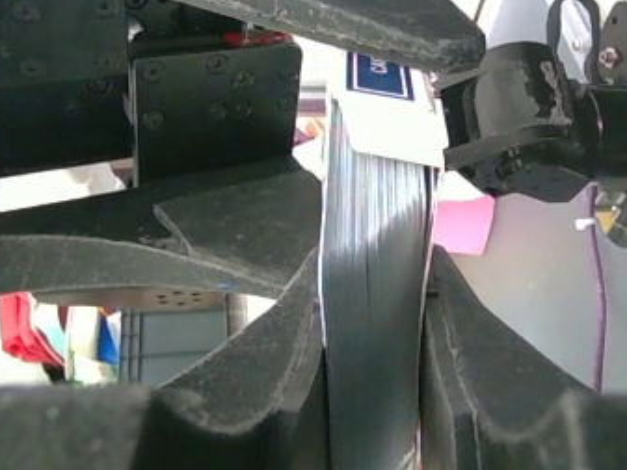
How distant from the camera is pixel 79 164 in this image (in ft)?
0.708

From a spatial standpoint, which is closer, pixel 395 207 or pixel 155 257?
pixel 395 207

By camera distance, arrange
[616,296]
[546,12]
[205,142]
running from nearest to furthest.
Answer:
[205,142] < [616,296] < [546,12]

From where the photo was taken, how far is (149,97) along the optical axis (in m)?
0.201

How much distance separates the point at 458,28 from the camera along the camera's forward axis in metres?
0.135

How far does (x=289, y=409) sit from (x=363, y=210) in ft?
0.142

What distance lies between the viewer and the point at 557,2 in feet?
1.536

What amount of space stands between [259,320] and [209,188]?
0.381 feet

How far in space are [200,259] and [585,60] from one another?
0.430 m

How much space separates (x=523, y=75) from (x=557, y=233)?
239mm

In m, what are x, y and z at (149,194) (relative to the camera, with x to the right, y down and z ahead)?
(-0.046, -0.012, 0.212)

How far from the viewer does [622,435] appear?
32 mm

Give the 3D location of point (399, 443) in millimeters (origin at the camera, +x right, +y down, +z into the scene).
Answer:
(14, 32, 116)

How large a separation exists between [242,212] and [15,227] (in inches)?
2.28

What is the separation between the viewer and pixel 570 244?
578mm

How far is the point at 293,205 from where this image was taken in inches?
8.31

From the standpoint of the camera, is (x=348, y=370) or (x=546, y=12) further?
(x=546, y=12)

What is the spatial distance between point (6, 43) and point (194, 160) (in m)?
0.062

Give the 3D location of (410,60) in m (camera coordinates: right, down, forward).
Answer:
(0.018, -0.033, 0.134)

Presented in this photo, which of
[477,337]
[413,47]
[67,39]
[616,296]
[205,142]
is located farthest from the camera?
[616,296]

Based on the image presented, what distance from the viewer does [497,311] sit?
73.0 cm

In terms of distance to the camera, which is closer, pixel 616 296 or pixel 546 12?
pixel 616 296

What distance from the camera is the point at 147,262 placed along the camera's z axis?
19.8 cm
